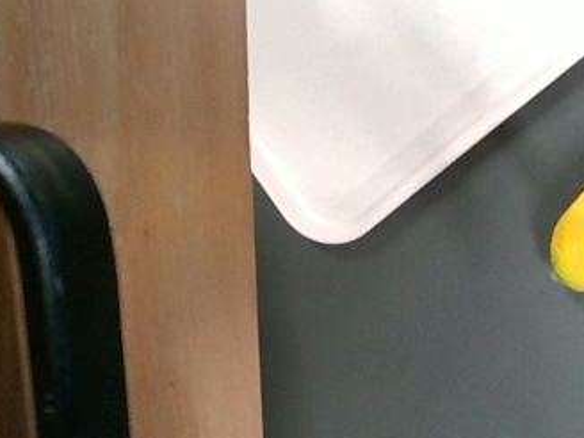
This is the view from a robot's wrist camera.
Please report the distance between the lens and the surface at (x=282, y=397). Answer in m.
0.408 meters
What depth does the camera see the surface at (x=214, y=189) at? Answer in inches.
8.1 inches
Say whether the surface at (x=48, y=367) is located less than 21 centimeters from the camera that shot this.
yes
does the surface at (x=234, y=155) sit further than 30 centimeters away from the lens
no
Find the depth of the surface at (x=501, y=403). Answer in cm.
34.1 centimeters
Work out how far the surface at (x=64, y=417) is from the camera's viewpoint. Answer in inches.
4.1 inches
